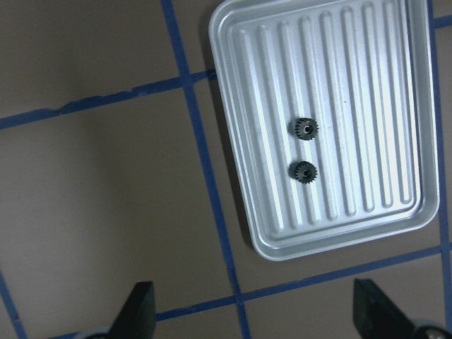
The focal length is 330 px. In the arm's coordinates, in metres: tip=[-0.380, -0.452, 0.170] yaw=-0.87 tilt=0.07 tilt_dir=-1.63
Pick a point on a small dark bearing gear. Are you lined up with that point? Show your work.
Small dark bearing gear: at (306, 127)
Going straight down, the gripper lands at: (229, 196)
Gap right in the image ≈ 0.078 m
Gap up in the image ≈ 0.070 m
Image right, in the arm's axes = (cos(yaw), sin(yaw)) = (cos(-0.87), sin(-0.87)) = (0.645, -0.764)
Image up, in the arm's axes = (-sin(yaw), cos(yaw)) = (0.764, 0.645)
Move = gap right × image right + gap up × image up = 0.078 × (0.645, -0.764) + 0.070 × (0.764, 0.645) = (0.104, -0.014) m
Target = tip + move = (-0.380, -0.452) + (0.104, -0.014) = (-0.276, -0.466) m
Length of the move = √(0.104² + (-0.014)²) = 0.105 m
Lined up (within 0.02 m)? 0.105 ≥ 0.02, so no
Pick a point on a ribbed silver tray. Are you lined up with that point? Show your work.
Ribbed silver tray: at (344, 63)
Going straight down, the gripper lands at: (229, 196)
Gap right in the image ≈ 0.113 m
Gap up in the image ≈ 0.130 m
Image right, in the arm's axes = (cos(yaw), sin(yaw)) = (cos(-0.87), sin(-0.87)) = (0.645, -0.764)
Image up, in the arm's axes = (-sin(yaw), cos(yaw)) = (0.764, 0.645)
Move = gap right × image right + gap up × image up = 0.113 × (0.645, -0.764) + 0.130 × (0.764, 0.645) = (0.172, -0.002) m
Target = tip + move = (-0.380, -0.452) + (0.172, -0.002) = (-0.208, -0.454) m
Length of the move = √(0.172² + (-0.002)²) = 0.172 m
Lined up (within 0.02 m)? 0.172 ≥ 0.02, so no
